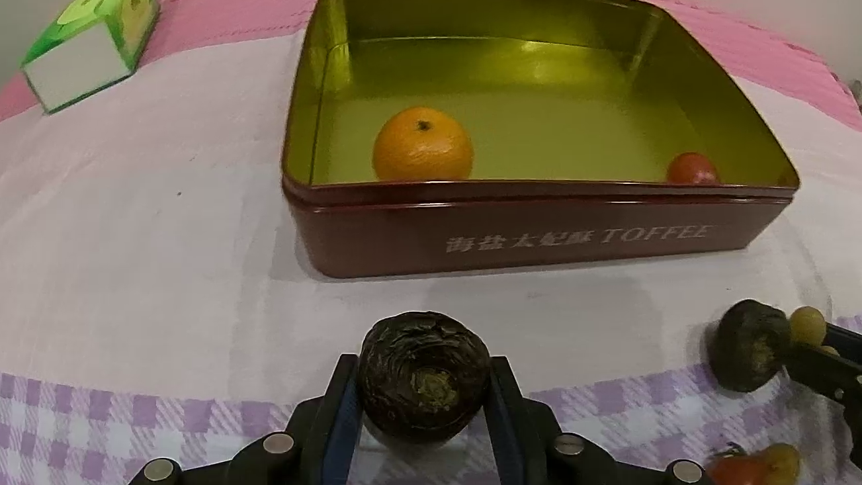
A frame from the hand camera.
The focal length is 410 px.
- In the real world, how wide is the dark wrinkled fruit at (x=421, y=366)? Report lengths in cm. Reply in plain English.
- To fit around the dark wrinkled fruit at (x=421, y=366), the fingers should spread 3.6 cm.
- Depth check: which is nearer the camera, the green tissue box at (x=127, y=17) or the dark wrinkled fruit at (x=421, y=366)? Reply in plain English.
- Weighing the green tissue box at (x=127, y=17) against the dark wrinkled fruit at (x=421, y=366) for camera distance, the nearer is the dark wrinkled fruit.
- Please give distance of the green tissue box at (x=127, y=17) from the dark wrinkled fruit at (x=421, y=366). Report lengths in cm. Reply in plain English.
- In the real scene, the green tissue box at (x=127, y=17) and the dark wrinkled fruit at (x=421, y=366) are separated by 34.6 cm, point to point.
